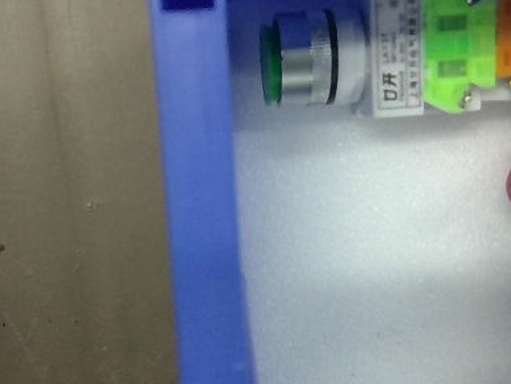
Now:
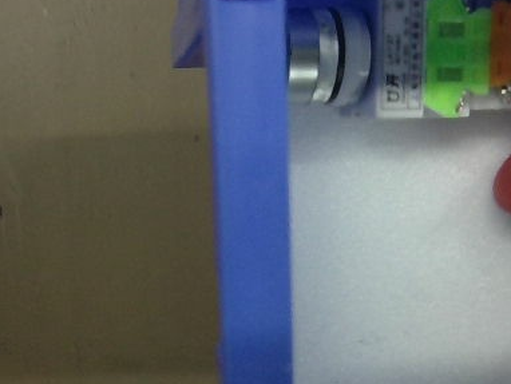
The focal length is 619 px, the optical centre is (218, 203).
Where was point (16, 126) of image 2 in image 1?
out of view
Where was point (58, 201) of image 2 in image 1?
out of view
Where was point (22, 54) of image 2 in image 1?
out of view
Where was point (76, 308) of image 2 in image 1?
out of view
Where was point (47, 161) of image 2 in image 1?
out of view
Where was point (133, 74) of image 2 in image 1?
out of view
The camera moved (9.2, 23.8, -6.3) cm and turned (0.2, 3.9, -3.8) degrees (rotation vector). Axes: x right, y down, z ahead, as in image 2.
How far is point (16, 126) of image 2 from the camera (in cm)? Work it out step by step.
Match in image 1: out of view, so can't triangulate
Estimated depth ~ 32.1 cm
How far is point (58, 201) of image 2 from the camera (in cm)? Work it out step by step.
Match in image 1: out of view, so can't triangulate
Estimated depth ~ 32.7 cm
